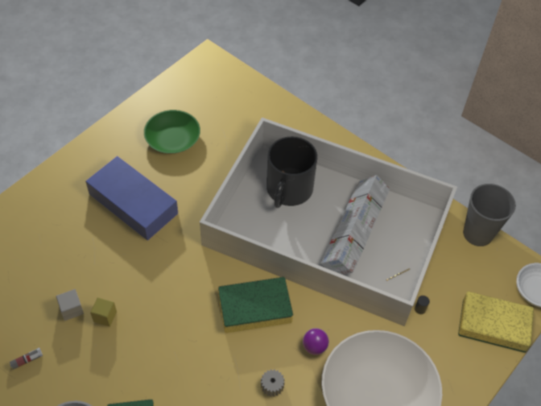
Q1. Which one is more distant from the lens: the ball located at <315, 341> or pixel <386, 180>?
A1. pixel <386, 180>

Q2. Which one is more distant from the lens: the bowl located at <171, 131> or the sponge located at <255, 304>?
A2. bowl

Q3. Which one is more distant from the lens: pixel <198, 137> or pixel <470, 378>?
A3. pixel <198, 137>

